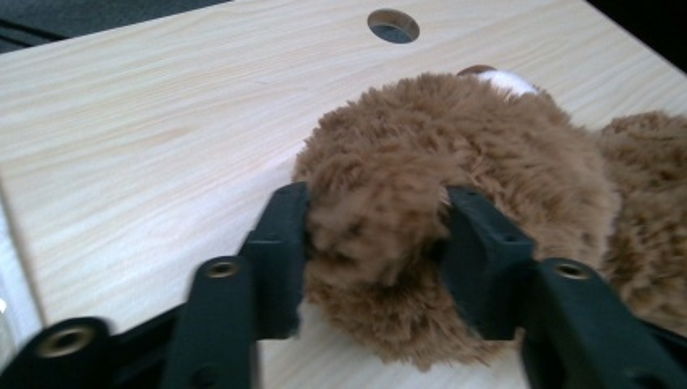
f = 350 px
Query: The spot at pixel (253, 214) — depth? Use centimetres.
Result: 21.2cm
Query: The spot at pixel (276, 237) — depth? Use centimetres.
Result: 7.7cm
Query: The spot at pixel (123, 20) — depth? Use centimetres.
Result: 114.8cm
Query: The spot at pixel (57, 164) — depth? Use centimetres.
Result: 20.8cm
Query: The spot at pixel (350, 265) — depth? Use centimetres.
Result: 9.2cm
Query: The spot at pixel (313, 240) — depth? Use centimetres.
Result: 9.3cm
